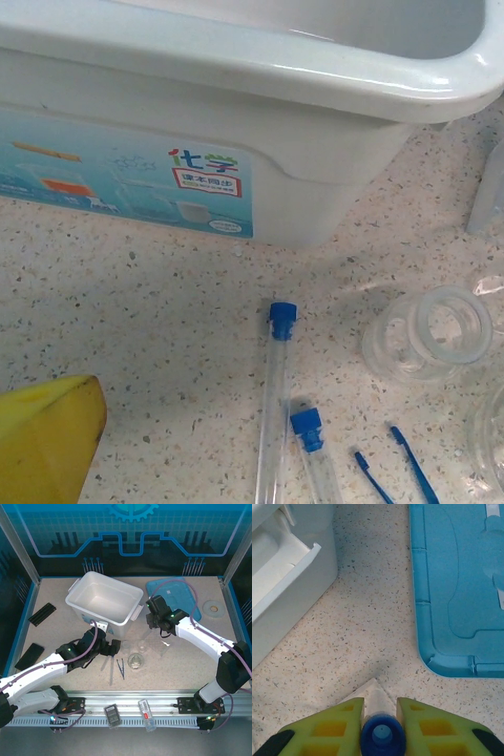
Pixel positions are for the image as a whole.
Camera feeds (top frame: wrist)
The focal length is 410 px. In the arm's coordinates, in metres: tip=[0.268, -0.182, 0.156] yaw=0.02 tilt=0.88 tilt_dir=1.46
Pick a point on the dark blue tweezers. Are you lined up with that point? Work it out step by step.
Dark blue tweezers: at (417, 471)
Where the gripper would land if it went straight down: (269, 414)
Offset right in the picture ≈ 0.080 m
Offset up in the picture ≈ -0.029 m
Picture right, in the arm's axes = (cos(yaw), sin(yaw)) = (cos(0.02), sin(0.02)) = (1.000, 0.020)
Picture up, in the arm's axes = (-sin(yaw), cos(yaw)) = (-0.020, 1.000)
Move = offset right · picture right + offset up · picture up = 0.080 · (1.000, 0.020) + (-0.029) · (-0.020, 1.000) = (0.081, -0.027) m
Goal = tip + move = (0.268, -0.182) + (0.081, -0.027) = (0.349, -0.209) m
Length of the move = √(0.081² + (-0.027)²) = 0.085 m
Lined up (within 0.02 m)? 0.085 ≥ 0.02, so no
